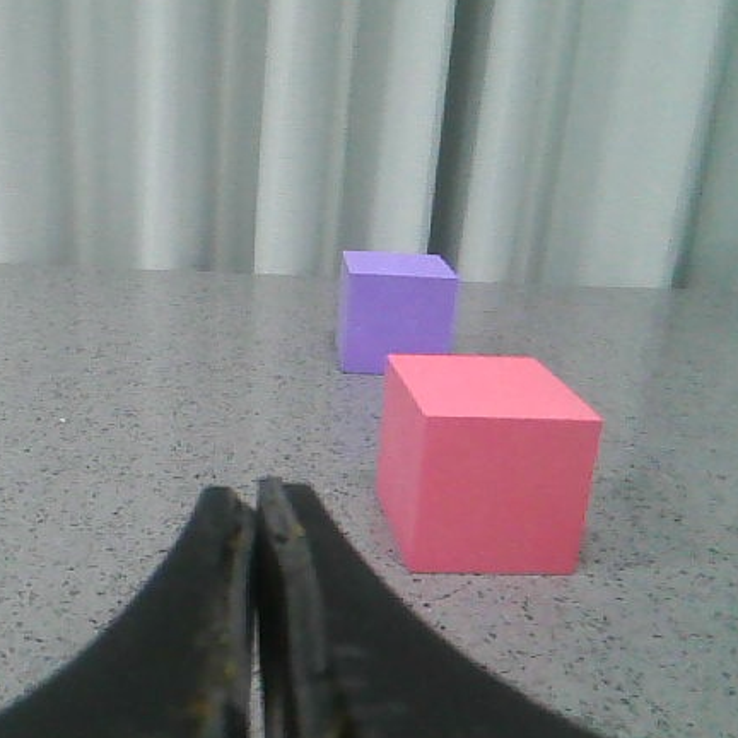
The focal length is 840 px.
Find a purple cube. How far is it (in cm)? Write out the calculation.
Location: (397, 298)
Edges: (338, 310), (454, 317)
Span in the image = sqrt((454 - 338)^2 + (317 - 310)^2) = 116 px
Actual span ≈ 6.6 cm
Distance = focal length * actual span / span in the image = 840 * 6.6 / 116 = 47.8 cm
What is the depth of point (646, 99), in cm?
68.7
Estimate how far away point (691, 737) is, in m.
0.23
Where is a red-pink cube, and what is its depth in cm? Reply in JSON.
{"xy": [487, 443], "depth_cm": 28.2}
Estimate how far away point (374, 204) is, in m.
0.71
